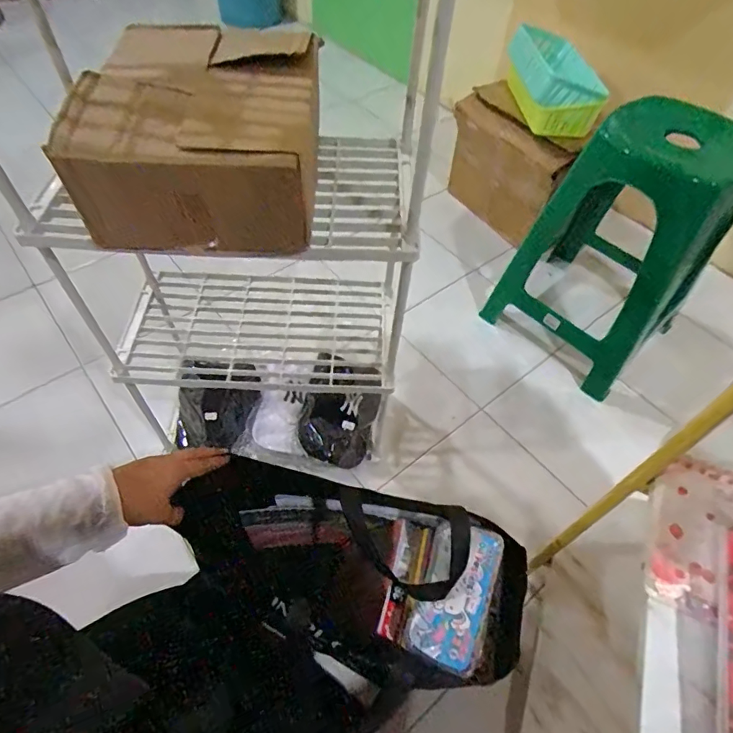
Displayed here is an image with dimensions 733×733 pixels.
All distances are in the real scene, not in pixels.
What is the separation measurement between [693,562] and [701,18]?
1804mm

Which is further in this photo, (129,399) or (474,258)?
(474,258)

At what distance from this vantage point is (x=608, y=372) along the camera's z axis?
3.207ft

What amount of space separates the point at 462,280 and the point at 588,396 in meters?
0.401

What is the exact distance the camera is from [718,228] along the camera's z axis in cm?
78.8

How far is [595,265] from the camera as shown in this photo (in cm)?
126.5

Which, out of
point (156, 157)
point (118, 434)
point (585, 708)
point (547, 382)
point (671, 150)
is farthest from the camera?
point (547, 382)

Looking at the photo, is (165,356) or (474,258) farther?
(474,258)

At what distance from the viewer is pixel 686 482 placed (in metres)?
0.461

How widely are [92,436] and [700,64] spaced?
204.6 centimetres

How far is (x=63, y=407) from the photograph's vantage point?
962mm

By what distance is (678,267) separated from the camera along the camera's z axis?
0.822 meters

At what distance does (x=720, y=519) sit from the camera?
1.446ft

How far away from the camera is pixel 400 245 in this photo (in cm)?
50.6

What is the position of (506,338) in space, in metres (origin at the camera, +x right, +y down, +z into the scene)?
(0.334, -0.066, 1.152)

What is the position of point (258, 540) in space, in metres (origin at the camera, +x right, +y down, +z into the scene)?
(-0.167, 0.270, 0.750)

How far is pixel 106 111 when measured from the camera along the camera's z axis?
40.4 centimetres

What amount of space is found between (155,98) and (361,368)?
1.412ft

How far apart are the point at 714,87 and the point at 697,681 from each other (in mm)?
1864

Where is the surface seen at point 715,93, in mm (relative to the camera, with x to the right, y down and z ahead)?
(1133, -887, 1567)

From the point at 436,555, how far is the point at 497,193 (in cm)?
102.9

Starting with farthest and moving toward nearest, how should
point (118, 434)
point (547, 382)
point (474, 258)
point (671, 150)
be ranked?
1. point (474, 258)
2. point (547, 382)
3. point (118, 434)
4. point (671, 150)

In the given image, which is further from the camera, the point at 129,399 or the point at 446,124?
the point at 446,124
